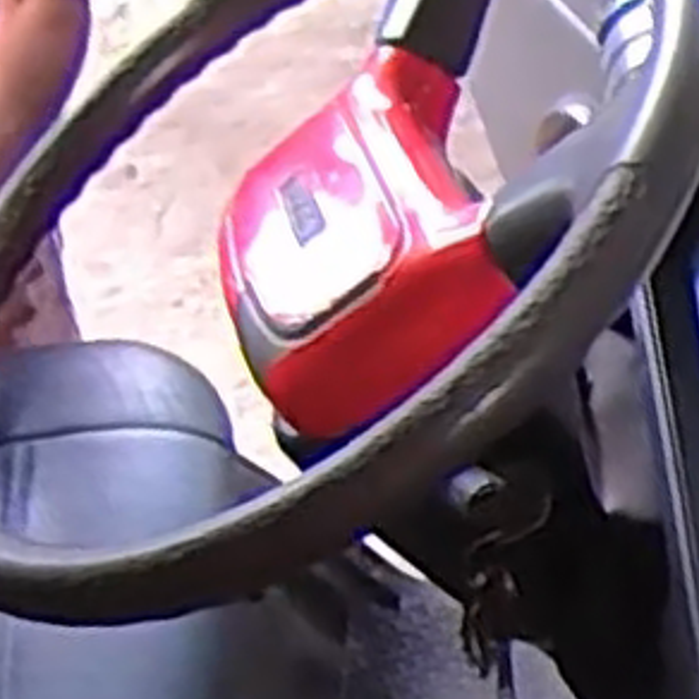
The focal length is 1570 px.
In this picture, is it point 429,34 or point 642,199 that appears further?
point 429,34

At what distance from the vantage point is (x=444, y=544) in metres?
0.693

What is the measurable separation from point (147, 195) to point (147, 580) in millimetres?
2155

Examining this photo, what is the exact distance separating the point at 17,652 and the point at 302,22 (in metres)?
2.016

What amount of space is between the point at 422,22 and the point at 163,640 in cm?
41.0

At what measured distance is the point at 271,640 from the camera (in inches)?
44.84

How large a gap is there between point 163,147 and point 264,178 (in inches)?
76.85

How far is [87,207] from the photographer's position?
2.660 meters

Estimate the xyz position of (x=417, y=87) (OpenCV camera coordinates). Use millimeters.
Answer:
(32, -121, 724)

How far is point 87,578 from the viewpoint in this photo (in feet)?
1.817

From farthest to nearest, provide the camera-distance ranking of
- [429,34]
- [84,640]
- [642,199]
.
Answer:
[84,640], [429,34], [642,199]

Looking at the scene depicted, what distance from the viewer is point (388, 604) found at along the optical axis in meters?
1.317

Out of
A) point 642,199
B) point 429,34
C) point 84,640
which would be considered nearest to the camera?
point 642,199

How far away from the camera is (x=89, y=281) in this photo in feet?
8.347

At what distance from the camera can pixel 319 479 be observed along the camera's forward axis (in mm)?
511

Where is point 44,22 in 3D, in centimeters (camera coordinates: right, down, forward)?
(-22.2, -23.9, 117.3)

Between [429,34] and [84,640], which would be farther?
[84,640]

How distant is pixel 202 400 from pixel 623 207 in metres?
0.525

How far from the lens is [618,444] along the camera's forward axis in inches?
30.77

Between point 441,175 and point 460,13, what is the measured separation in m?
0.083

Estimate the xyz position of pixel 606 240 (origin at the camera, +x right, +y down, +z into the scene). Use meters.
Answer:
(0.085, -0.036, 0.514)

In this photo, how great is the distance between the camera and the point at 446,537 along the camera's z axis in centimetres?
68.8
